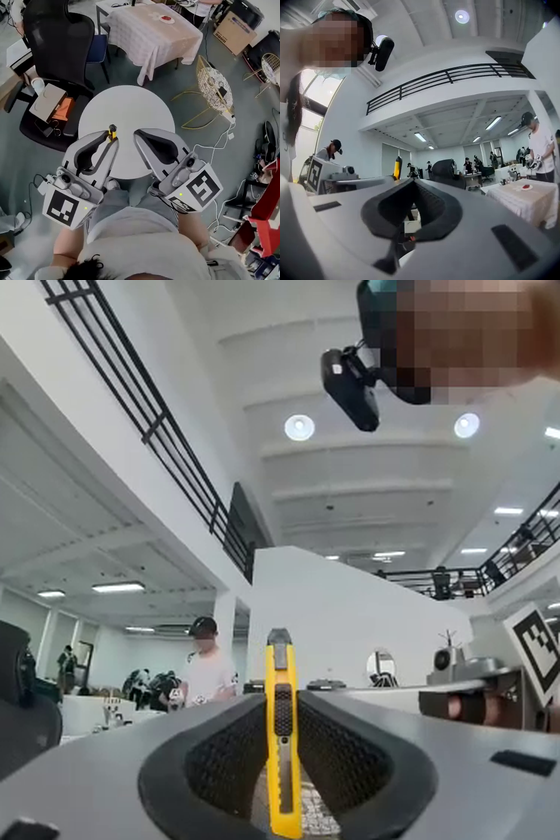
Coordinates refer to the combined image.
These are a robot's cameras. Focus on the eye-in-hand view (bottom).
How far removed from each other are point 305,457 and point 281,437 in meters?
0.744

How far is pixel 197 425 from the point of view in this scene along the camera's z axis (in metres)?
3.115

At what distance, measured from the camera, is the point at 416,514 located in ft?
20.310

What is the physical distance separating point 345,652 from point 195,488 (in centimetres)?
319.2

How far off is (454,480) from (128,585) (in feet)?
25.071

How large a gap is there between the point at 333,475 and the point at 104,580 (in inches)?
214.37

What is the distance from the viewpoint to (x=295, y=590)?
3904 mm

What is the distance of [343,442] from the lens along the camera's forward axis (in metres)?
4.707

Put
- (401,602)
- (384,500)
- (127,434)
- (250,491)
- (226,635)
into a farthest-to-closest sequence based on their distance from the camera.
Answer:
(384,500) → (250,491) → (401,602) → (226,635) → (127,434)

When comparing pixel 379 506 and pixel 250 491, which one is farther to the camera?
pixel 379 506

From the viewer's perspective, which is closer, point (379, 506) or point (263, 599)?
point (263, 599)

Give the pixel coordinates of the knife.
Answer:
[281,737]

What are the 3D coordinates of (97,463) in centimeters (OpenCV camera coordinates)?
(-128.0, -72.0, 128.7)

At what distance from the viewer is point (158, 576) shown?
3425 mm

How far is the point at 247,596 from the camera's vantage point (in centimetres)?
392.1

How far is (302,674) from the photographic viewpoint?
3.041m

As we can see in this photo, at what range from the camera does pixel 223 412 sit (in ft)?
12.711

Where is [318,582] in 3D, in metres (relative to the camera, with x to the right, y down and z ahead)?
(0.692, 0.393, 3.944)
